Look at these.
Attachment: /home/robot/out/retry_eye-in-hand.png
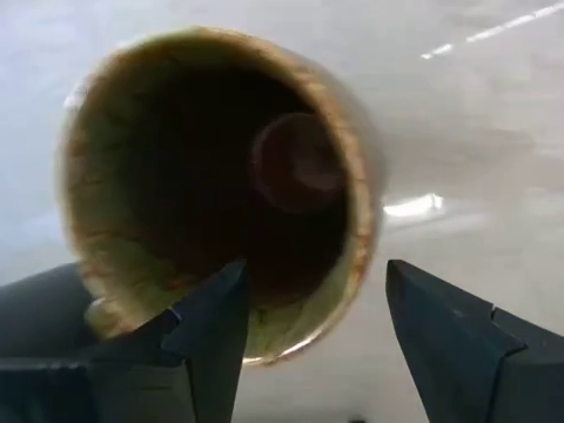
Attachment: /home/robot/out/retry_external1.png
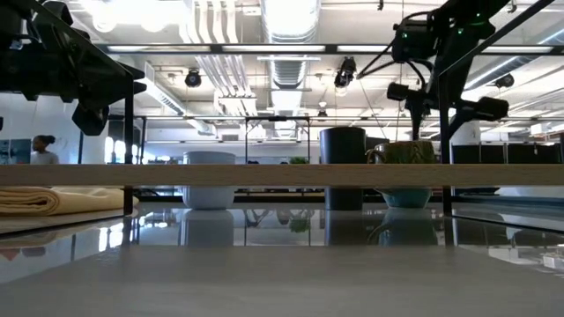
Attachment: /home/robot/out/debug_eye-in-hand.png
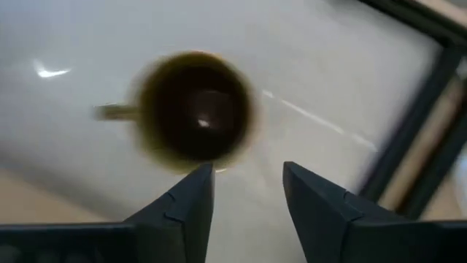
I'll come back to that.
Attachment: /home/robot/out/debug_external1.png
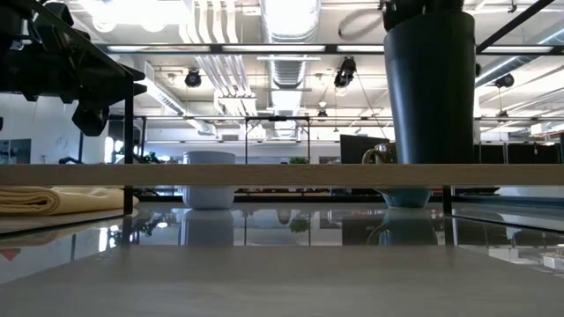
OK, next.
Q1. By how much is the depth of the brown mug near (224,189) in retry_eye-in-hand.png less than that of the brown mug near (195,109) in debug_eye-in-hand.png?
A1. 0.099 metres

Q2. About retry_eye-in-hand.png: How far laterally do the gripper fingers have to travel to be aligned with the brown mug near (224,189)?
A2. Left: 0.045 metres

